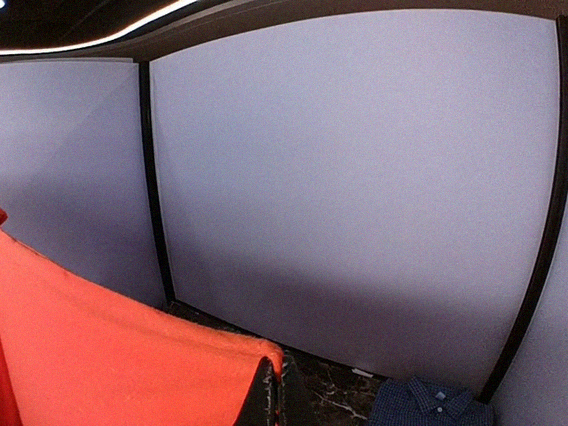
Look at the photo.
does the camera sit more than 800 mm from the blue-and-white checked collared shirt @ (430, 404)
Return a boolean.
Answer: False
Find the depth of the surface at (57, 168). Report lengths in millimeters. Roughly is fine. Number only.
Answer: 746
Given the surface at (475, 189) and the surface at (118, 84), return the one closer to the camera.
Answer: surface at (475, 189)
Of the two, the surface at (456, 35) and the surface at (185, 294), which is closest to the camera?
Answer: surface at (456, 35)
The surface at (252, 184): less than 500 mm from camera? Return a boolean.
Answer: False
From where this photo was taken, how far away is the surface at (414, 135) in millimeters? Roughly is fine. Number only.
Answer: 577
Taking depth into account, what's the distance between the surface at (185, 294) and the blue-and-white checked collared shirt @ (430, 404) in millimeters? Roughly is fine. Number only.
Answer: 962
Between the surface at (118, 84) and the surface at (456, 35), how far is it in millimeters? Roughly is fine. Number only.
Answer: 993
